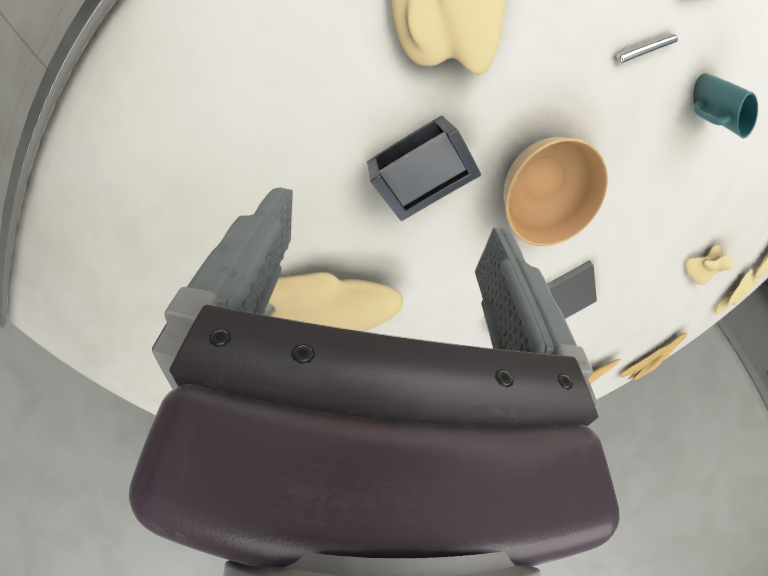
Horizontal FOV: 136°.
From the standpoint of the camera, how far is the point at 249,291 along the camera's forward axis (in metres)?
0.099

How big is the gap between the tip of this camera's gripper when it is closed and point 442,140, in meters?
0.184

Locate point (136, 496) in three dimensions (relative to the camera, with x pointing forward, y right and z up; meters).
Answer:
(0.032, -0.038, -0.032)

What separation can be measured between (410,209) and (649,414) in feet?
9.963

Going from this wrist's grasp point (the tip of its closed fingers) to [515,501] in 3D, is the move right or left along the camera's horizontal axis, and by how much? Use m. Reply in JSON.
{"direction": "right", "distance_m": 0.019}

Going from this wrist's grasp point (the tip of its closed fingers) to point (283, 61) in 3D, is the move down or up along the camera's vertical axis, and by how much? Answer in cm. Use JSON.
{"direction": "up", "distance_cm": 19.7}

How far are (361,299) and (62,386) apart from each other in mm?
2640

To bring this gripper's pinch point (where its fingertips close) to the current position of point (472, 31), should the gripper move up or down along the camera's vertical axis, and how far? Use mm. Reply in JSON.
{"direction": "up", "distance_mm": 204}

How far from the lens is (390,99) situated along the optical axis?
29.6 centimetres

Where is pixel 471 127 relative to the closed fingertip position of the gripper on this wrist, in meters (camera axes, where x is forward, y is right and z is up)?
(0.173, 0.095, 0.154)

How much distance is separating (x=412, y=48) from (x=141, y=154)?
0.325 m

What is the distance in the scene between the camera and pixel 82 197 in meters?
0.299

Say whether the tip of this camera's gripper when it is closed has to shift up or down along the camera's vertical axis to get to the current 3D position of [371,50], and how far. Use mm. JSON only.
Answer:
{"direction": "up", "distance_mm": 206}

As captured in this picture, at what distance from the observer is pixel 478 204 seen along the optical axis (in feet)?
1.304

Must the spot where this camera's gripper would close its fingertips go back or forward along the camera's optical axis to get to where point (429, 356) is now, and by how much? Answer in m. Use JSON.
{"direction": "back", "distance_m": 0.084}

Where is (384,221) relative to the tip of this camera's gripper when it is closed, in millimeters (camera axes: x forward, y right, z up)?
(251, -2, 57)

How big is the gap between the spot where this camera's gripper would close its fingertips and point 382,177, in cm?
17.7

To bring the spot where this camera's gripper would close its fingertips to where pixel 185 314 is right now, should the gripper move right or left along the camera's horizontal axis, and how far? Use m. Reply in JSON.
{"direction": "left", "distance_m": 0.054}

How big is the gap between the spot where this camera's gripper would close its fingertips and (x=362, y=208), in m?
0.247

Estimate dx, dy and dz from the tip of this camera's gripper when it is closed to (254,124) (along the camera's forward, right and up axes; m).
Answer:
(0.144, -0.141, 0.147)
